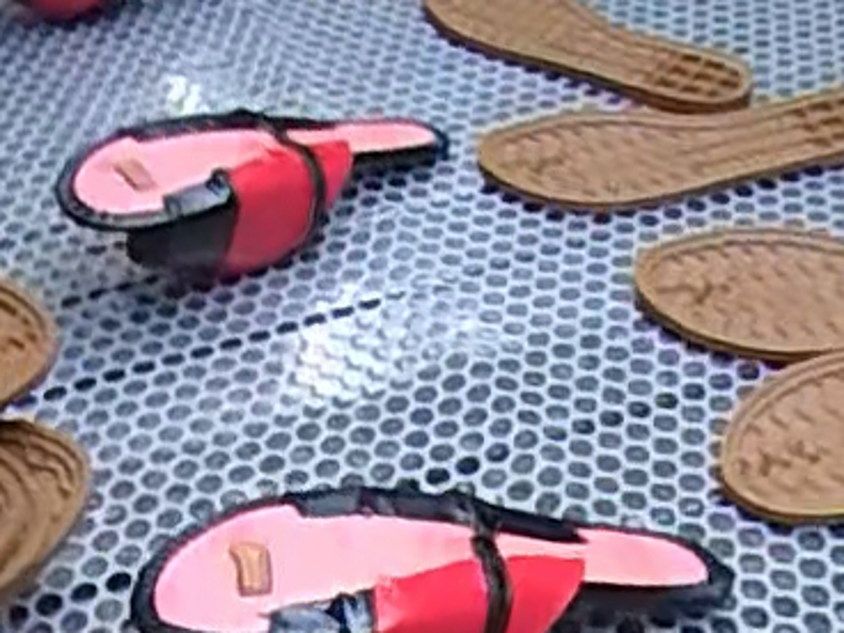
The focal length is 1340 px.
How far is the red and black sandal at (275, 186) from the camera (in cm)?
72.0
